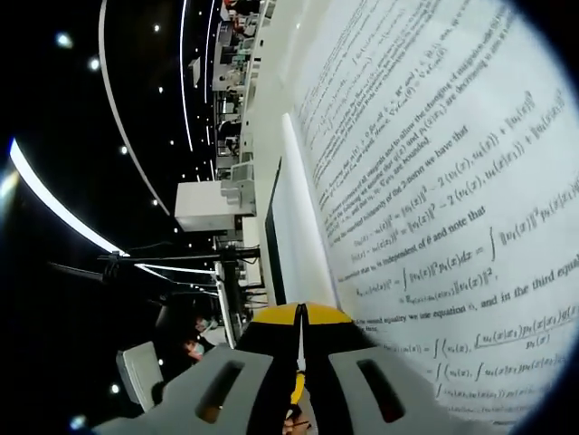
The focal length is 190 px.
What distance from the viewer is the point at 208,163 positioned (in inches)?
195.30

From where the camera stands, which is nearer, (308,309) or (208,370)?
(208,370)

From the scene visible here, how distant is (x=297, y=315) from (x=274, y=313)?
0.041 ft

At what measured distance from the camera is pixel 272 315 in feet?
0.300

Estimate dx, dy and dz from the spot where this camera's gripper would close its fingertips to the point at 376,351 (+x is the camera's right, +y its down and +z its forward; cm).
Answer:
(2.7, -1.1, -6.7)

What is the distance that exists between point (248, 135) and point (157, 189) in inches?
98.95

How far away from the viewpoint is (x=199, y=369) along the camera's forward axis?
4.5cm

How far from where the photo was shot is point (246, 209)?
3.994 metres

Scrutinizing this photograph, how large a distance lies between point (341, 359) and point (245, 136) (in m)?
2.915

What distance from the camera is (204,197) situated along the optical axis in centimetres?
404.1

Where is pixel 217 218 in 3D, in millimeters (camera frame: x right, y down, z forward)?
(-1810, -59, 4077)

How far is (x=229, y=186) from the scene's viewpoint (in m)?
3.604

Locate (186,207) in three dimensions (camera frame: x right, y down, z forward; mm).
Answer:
(-2595, -316, 3949)

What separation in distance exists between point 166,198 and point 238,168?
7.294 feet

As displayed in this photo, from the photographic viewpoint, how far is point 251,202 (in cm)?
393.0

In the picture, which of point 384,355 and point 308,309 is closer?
point 384,355

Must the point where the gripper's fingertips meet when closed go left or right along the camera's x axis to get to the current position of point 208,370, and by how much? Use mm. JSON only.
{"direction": "left", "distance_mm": 35}

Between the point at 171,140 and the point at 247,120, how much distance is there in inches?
105.57

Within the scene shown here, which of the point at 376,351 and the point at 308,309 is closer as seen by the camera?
the point at 376,351

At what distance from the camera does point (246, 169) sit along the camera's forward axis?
3.069m

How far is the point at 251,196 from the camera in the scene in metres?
3.738

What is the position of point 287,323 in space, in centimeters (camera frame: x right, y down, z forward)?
(-0.5, 5.0, 8.5)

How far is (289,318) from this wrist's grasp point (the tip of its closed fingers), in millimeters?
39
